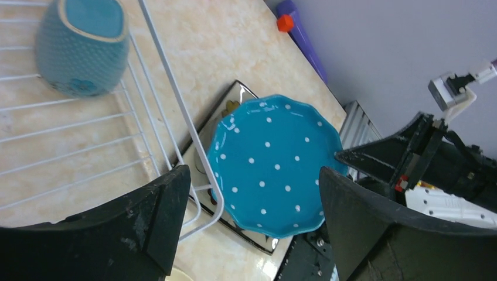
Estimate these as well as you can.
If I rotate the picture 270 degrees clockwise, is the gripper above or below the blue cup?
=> above
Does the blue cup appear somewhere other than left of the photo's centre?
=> no
